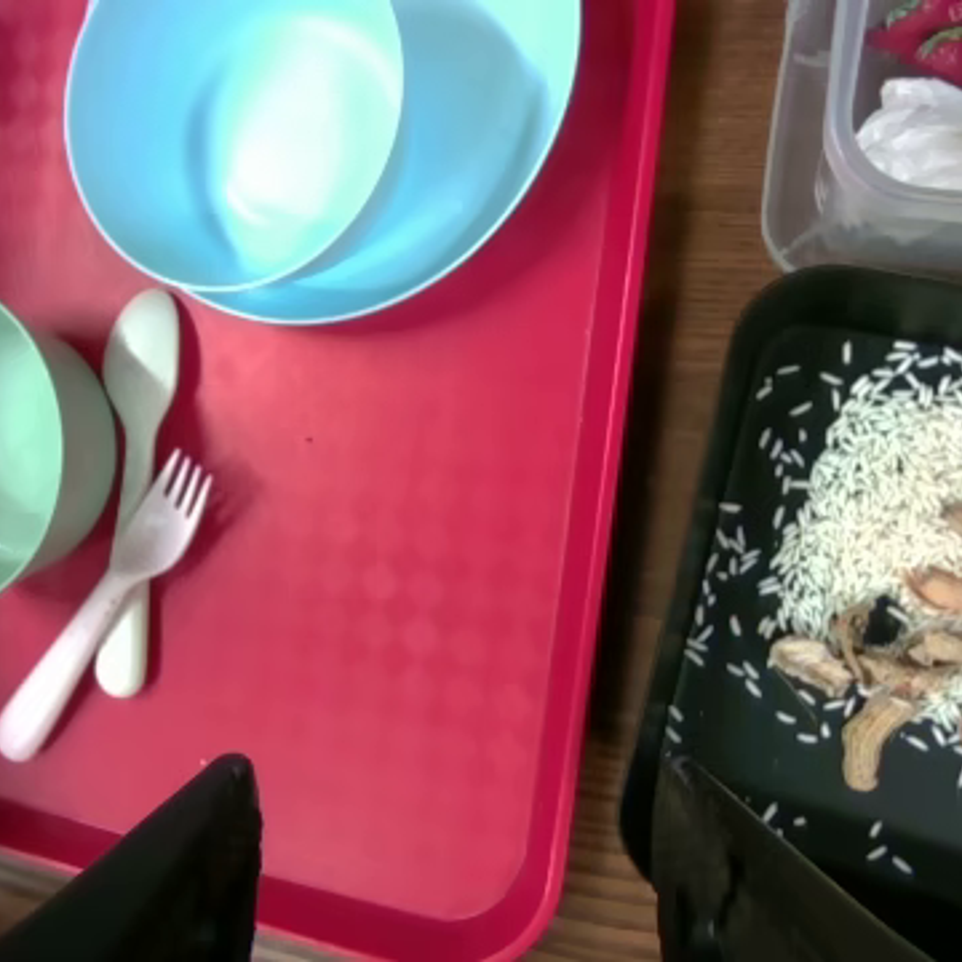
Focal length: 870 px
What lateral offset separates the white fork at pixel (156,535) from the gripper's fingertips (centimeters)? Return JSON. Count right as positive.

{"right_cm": -11.3}

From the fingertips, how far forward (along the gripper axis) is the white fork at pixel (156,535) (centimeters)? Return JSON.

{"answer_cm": 21.5}

